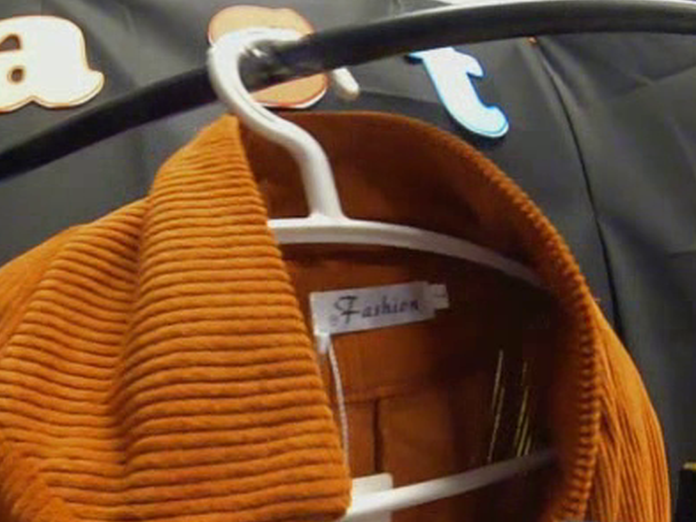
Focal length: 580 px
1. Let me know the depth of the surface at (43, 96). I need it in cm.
Looks like 73.7cm.
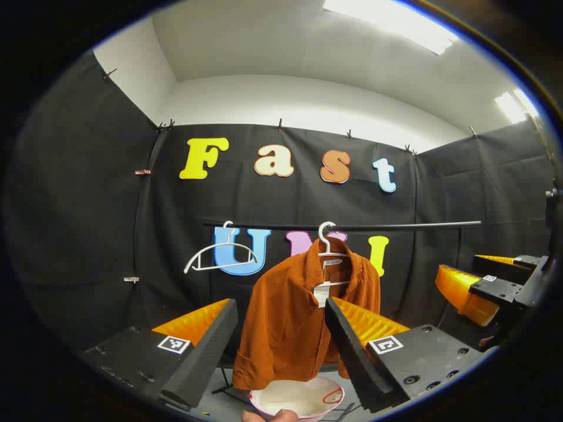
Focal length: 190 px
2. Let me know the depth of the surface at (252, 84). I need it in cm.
Looks like 162.7cm.
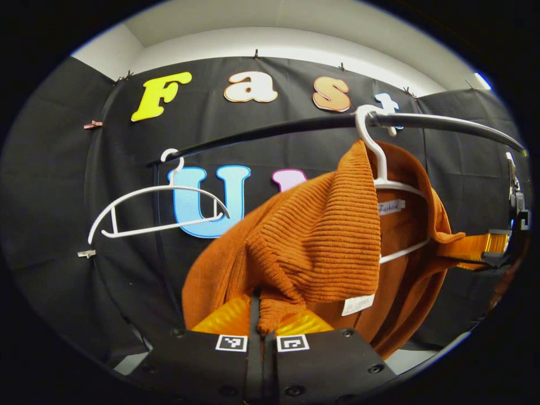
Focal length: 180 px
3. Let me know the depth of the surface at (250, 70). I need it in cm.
Looks like 65.8cm.
